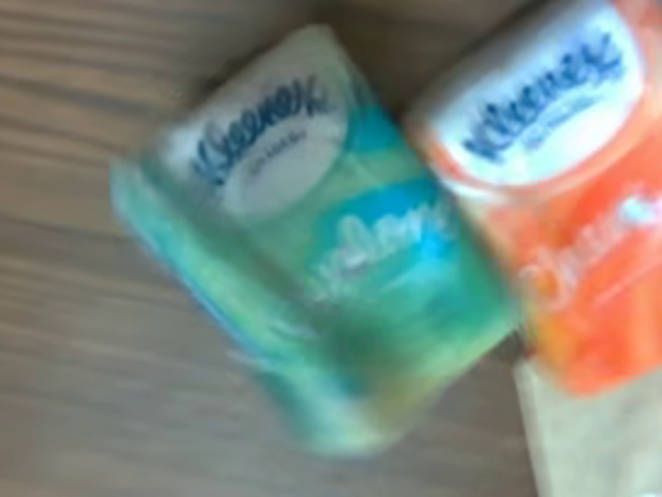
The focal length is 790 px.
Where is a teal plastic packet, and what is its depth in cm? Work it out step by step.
Location: (283, 200)
Opposite edges: (208, 101), (428, 402)
Apparent size = sqrt((428 - 208)^2 + (402 - 101)^2) = 373 px
True size ≈ 7.9 cm
Depth = focal length * true size / apparent size = 790 * 7.9 / 373 = 16.7 cm
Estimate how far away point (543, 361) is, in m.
0.172
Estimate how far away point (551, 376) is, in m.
0.175
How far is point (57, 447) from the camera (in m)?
0.236
